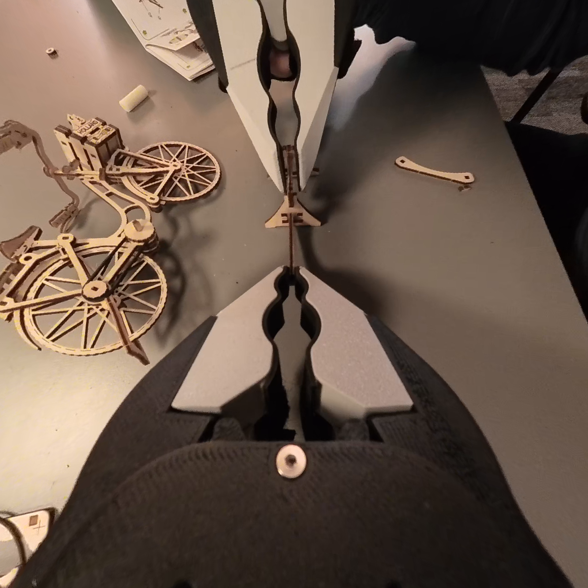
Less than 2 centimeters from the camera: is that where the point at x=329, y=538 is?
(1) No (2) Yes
(1)
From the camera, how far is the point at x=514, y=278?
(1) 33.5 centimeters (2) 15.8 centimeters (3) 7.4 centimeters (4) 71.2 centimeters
(2)
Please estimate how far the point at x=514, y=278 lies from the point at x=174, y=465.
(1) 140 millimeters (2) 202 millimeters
(2)
